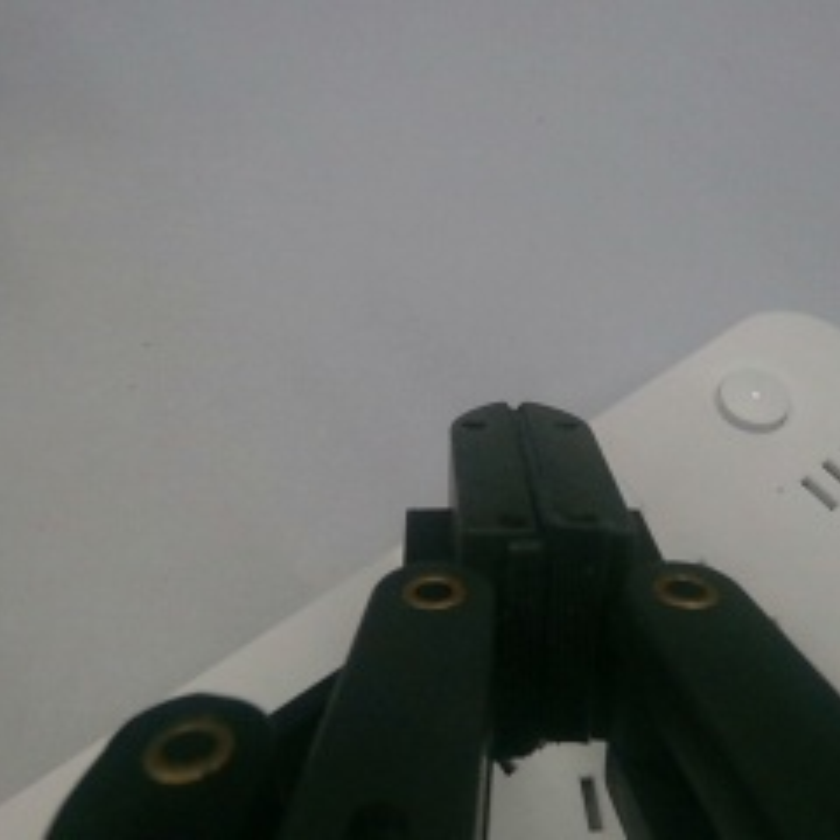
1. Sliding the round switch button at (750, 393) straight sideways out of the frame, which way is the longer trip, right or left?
left
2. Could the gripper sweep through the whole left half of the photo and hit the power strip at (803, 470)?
no
